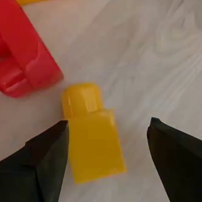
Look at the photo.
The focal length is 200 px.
### Q: how far are the fingertips from the loose blocks located at (88, 132)? Use meters.
0.013 m

